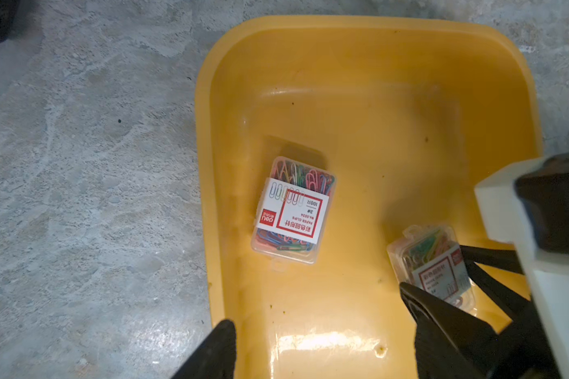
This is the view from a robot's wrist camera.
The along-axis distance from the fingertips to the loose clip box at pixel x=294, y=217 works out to 10.7 centimeters.
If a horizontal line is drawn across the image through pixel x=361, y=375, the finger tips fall above it.
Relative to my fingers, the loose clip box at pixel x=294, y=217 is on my left.
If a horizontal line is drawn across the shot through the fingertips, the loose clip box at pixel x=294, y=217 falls above it.
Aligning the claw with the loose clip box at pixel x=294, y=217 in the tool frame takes 2.3 centimeters to the left and 3.2 centimeters down.
